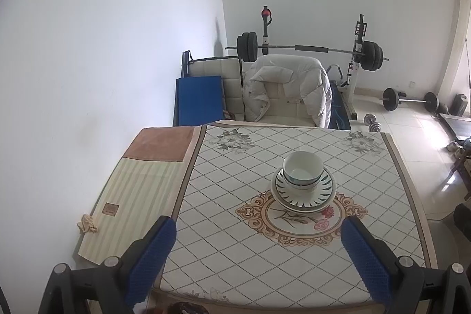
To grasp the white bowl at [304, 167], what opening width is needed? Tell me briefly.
Around 11.4 centimetres, I'd say.

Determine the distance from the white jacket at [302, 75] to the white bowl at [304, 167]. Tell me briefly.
Close to 83.1 centimetres.

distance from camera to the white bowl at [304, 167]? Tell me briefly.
Approximately 59.0 centimetres.

